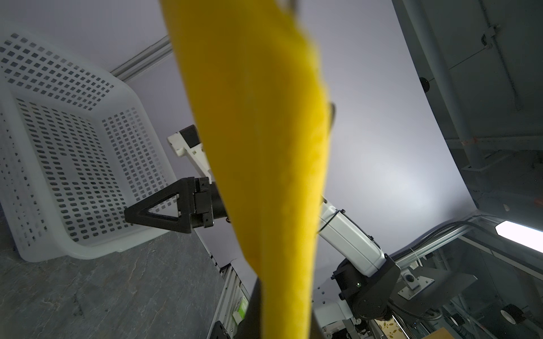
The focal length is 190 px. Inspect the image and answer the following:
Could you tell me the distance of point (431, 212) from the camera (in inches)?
28.28

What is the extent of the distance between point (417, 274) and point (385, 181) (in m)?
0.36

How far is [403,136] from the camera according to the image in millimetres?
686

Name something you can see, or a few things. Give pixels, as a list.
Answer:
- roll (264,147)

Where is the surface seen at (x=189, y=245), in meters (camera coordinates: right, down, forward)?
(-0.252, 0.217, 0.561)

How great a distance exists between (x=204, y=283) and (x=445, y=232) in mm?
842

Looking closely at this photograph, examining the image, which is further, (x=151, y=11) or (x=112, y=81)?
(x=151, y=11)

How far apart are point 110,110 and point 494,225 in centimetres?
117.3

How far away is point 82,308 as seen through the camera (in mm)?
277

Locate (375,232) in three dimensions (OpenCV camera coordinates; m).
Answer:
(0.384, 0.233, 0.725)

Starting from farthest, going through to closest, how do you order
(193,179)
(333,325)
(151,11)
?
(333,325) > (151,11) > (193,179)

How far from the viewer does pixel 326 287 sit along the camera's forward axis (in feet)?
1.34

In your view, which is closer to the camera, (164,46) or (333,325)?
(164,46)

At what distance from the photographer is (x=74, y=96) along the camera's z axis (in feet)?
1.29

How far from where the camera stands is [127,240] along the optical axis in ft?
0.90

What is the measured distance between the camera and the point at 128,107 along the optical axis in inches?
18.47

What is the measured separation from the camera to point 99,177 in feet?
1.31

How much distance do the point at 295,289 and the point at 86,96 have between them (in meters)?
0.56
